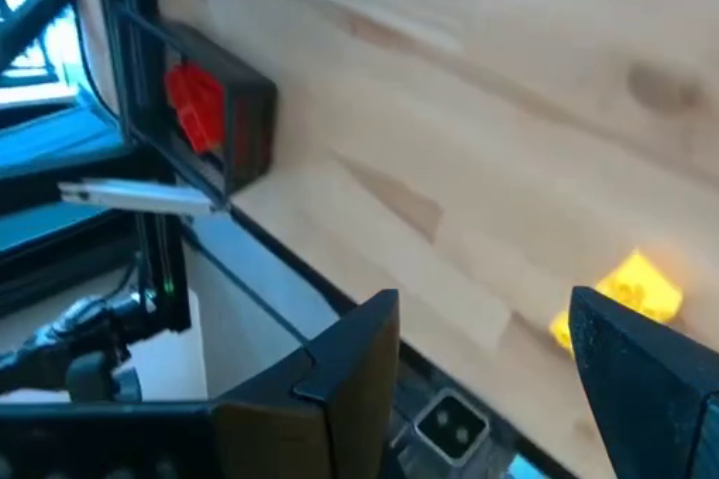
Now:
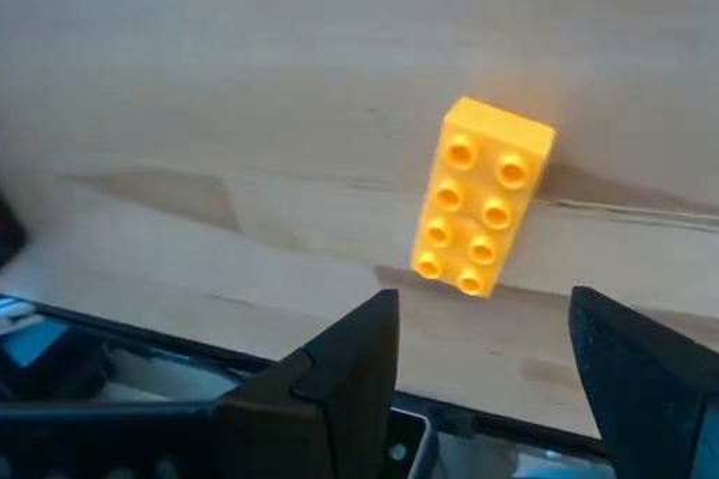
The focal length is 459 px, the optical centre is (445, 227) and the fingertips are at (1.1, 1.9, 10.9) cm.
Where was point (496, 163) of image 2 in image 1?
[641, 303]
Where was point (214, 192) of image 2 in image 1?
[432, 213]
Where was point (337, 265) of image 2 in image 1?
[488, 298]
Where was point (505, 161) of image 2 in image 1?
[648, 306]
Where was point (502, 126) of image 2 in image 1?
[653, 284]
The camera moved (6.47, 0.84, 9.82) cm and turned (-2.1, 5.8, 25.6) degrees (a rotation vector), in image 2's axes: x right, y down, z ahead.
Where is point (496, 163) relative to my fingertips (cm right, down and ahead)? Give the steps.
Same point in image 1: (641, 303)
Lens distortion: small
Corrected for the turn = (641, 303) rotated by (2.1, -5.8, -25.6) degrees = (598, 205)
Shift in x = 598 - 496 = 102 px
Pixels from centre = 598 - 445 = 153 px
Depth = (focal length · move right - pixels from centre · move ahead) / shift = (459 · 6.47 - 153 · 9.82) / 102 = (2969.73 - 1502.46) / 102 = 1467.27 / 102 = 14.4 cm
Right of the camera = (x - centre x) · depth / focal length = (496 - 445) · 14.4 / 459 = 1.6 cm
Down from the camera = (y - centre y) · depth / focal length = (163 - 227) · 14.4 / 459 = -2.0 cm
Offset = (right, down, depth) - fingertips = (1.6, -2.0, 14.4) - (1.1, 1.9, 10.9) = (0.5, -3.9, 3.5) cm
Between the fingers? no
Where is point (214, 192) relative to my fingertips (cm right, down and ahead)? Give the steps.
Same point in image 1: (432, 213)
Lens distortion: small
Corrected for the turn = (432, 213) rotated by (2.1, -5.8, -25.6) degrees = (378, 214)
Shift in x = 378 - 214 = 164 px
Pixels from centre = 378 - 445 = -67 px
Depth = (focal length · move right - pixels from centre · move ahead) / shift = (459 · 6.47 - (-67) · 9.82) / 164 = (2969.73 - (-657.94)) / 164 = 3627.67 / 164 = 22.1 cm
Right of the camera = (x - centre x) · depth / focal length = (214 - 445) · 22.1 / 459 = -11.1 cm
Down from the camera = (y - centre y) · depth / focal length = (192 - 227) · 22.1 / 459 = -1.7 cm
Offset = (right, down, depth) - fingertips = (-11.1, -1.7, 22.1) - (1.1, 1.9, 10.9) = (-12.2, -3.6, 11.2) cm
Between the fingers? no
